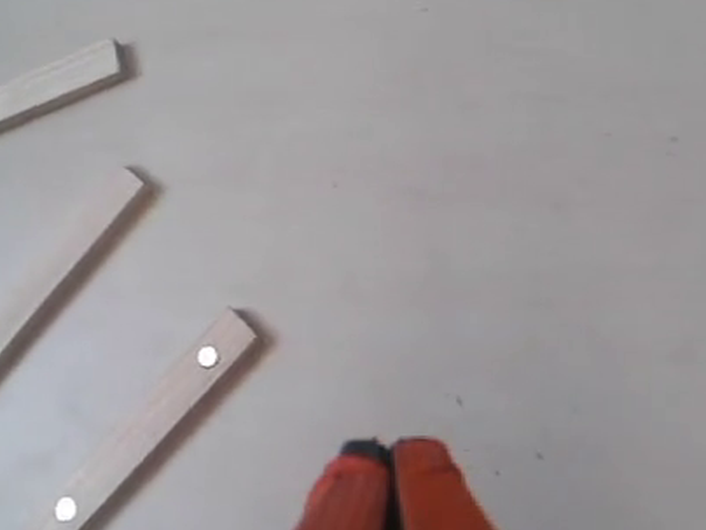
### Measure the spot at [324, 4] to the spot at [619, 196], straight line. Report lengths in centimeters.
Roughly 14.7 centimeters in a straight line.

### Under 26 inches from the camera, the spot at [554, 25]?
Yes.

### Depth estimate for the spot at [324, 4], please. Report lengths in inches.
Looks like 14.1 inches.

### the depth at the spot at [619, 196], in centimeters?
Around 29.3 centimeters.

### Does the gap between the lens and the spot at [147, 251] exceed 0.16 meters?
Yes.

